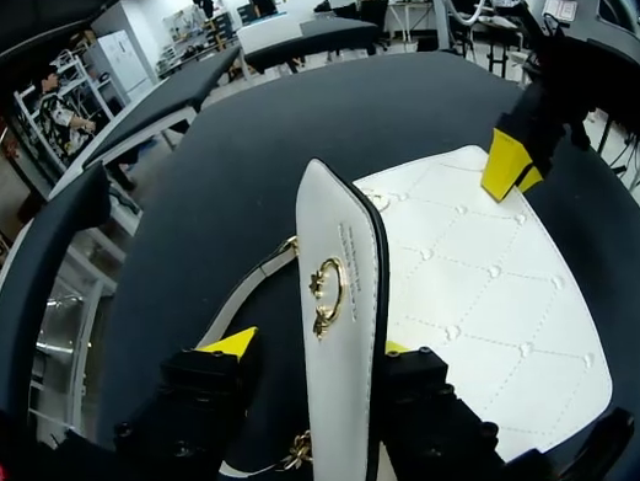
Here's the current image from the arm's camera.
Q: Distance of the spot at pixel (415,336) from the lens? Answer in a sentence.
A: Seen from the camera, the spot at pixel (415,336) lies at a depth of 12.2 centimeters.
Q: dist the spot at pixel (488,273) to the spot at pixel (415,336)? Answer in a sentence.
A: As the crow flies, the spot at pixel (488,273) to the spot at pixel (415,336) is 5.1 centimeters.
Q: how far is the spot at pixel (279,43) from the spot at pixel (113,311) in real life
Answer in a sentence.
A: The real-world distance between the spot at pixel (113,311) and the spot at pixel (279,43) is approximately 138.4 centimeters.
Q: Kindly provide the distance between the spot at pixel (291,69) and the spot at pixel (347,71). Answer in a sentence.
A: In the real scene, the spot at pixel (291,69) and the spot at pixel (347,71) are separated by 96.4 centimeters, point to point.
Q: which is nearer, the spot at pixel (370,68) or the spot at pixel (291,69)
Answer in a sentence.
A: Between the spot at pixel (370,68) and the spot at pixel (291,69), the one closer to the camera is the spot at pixel (370,68).
Q: Report the depth value at the spot at pixel (347,71). Answer in a sentence.
A: The camera depth at the spot at pixel (347,71) is 49.8 centimeters.
